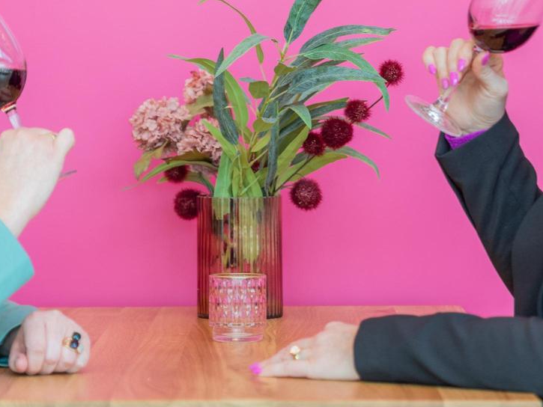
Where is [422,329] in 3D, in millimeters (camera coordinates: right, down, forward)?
(153, 128, 1324)

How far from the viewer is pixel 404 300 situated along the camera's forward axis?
2.16 metres

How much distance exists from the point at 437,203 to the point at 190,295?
1.43 ft

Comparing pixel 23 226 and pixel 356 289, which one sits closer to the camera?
pixel 23 226

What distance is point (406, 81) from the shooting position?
2.09m

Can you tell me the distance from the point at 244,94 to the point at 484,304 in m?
0.58

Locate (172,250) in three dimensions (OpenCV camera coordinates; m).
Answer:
(-0.16, 0.08, 2.13)

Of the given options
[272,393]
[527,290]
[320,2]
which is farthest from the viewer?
[320,2]

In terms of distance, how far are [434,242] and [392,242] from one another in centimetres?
7

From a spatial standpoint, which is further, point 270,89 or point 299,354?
point 270,89

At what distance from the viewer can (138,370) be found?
1422mm

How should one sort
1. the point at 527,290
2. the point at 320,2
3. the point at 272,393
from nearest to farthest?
1. the point at 272,393
2. the point at 527,290
3. the point at 320,2

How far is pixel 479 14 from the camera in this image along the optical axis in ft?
5.28

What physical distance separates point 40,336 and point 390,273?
0.85 m

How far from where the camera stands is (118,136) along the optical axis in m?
2.11

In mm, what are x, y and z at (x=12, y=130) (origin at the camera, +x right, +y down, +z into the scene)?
(-286, -81, 1410)

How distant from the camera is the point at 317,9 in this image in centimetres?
206

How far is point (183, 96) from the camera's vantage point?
1.89m

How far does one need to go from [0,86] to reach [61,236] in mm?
655

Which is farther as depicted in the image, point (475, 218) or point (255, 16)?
point (255, 16)

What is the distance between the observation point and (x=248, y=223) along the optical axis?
177cm

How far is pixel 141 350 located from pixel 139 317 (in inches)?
12.0

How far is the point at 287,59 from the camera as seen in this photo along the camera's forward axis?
79.7 inches
